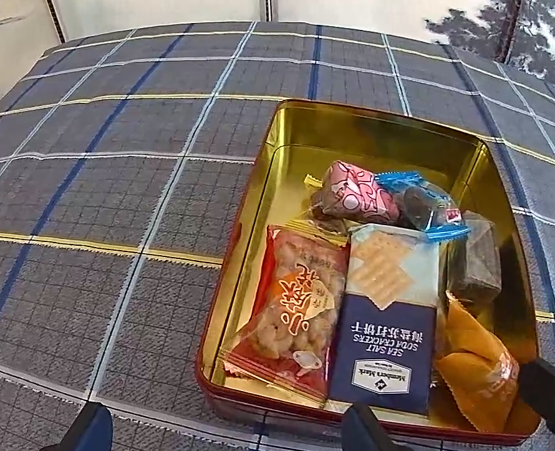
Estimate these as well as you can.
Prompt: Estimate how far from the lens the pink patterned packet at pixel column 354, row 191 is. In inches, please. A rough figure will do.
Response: Estimated at 9 inches.

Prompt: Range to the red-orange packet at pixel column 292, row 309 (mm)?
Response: Somewhere near 187 millimeters.

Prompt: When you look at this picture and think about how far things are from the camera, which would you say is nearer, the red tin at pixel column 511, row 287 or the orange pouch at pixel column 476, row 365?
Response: The orange pouch.

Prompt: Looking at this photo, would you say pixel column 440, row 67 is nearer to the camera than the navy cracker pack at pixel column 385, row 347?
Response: No.

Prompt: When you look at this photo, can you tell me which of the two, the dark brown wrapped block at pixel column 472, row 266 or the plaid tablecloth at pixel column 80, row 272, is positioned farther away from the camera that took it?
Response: the plaid tablecloth

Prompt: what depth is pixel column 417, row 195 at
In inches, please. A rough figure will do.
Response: I'd say 9 inches.

